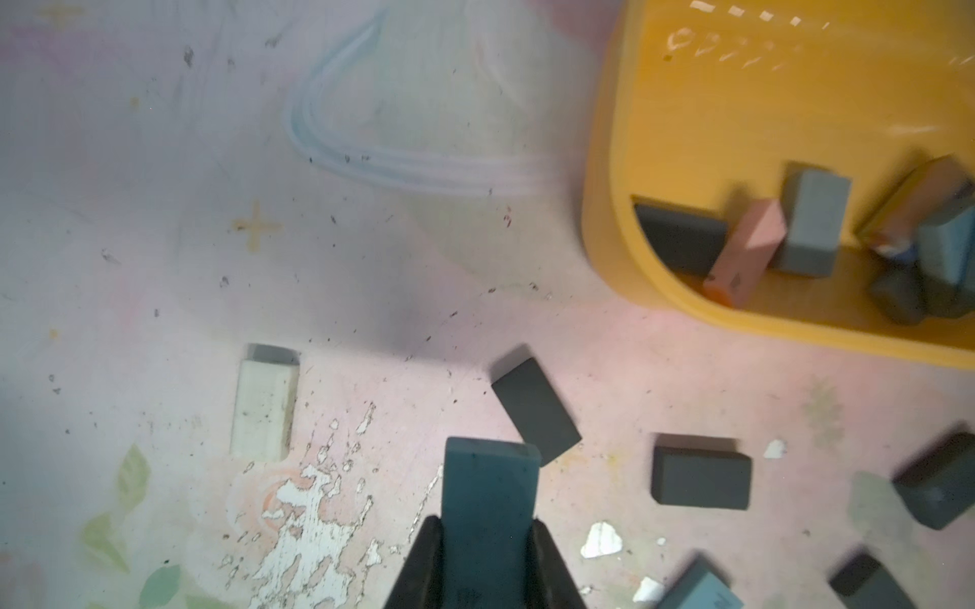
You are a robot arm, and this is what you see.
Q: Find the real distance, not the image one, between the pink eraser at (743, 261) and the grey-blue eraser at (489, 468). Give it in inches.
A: Best guess: 5.8 in.
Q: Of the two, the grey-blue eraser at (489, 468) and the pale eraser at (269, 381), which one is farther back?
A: the pale eraser
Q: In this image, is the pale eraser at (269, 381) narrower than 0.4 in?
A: no
